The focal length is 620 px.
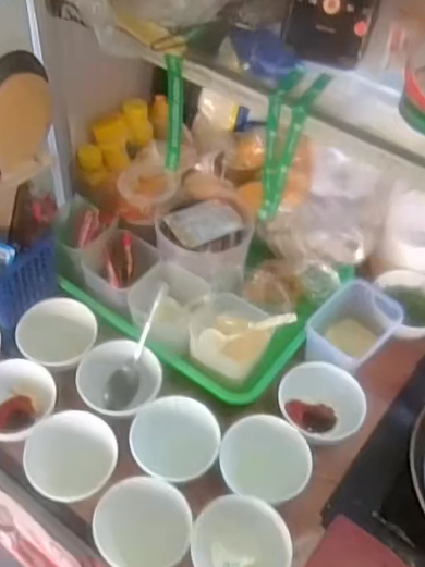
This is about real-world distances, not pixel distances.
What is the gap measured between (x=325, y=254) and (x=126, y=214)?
257 mm

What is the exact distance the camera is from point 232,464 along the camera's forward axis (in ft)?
2.124

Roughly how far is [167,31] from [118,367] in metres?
0.370

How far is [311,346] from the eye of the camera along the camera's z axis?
74.0 centimetres

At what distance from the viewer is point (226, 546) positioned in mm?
597

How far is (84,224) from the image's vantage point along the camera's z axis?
768 mm

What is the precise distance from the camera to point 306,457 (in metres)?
0.652

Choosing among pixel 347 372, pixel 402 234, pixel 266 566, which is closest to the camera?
pixel 266 566

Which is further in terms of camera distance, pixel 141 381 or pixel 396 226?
pixel 396 226

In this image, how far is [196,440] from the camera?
675 mm

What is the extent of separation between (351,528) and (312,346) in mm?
199

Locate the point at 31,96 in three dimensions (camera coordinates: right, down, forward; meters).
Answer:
(-0.169, -0.175, 0.572)

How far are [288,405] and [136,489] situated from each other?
20.8cm

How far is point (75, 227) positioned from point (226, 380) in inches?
10.85

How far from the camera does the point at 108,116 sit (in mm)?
827

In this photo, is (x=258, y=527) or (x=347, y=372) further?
(x=347, y=372)

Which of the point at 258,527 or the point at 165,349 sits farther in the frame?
the point at 165,349

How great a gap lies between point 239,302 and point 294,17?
1.035ft

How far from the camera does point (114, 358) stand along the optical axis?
722mm

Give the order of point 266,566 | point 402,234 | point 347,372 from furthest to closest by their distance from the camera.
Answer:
point 402,234 > point 347,372 > point 266,566

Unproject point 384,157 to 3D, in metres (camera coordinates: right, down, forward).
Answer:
(0.139, -0.103, 0.513)

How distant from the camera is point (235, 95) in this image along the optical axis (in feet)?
1.871

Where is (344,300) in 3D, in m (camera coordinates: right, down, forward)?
(0.156, 0.021, 0.748)
